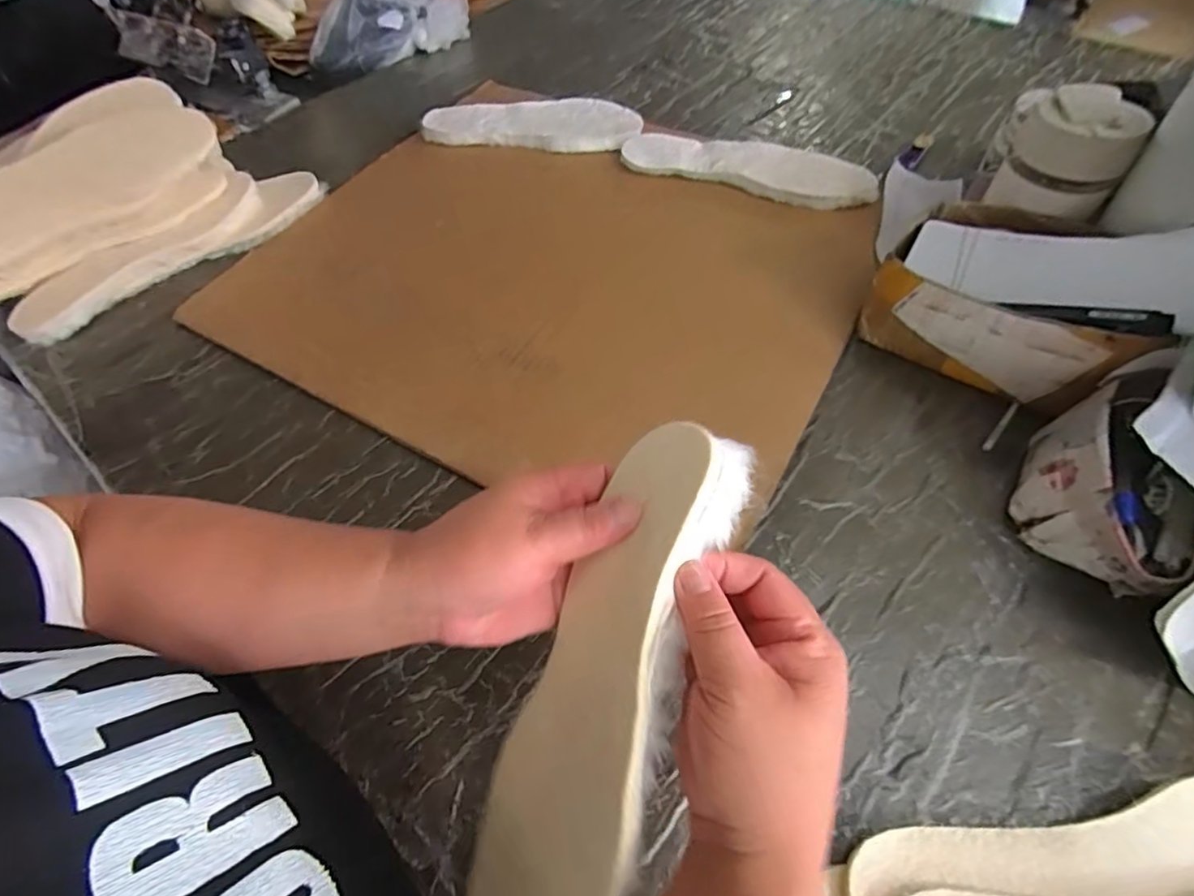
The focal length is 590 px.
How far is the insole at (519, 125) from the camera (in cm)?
76.3
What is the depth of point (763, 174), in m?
0.669
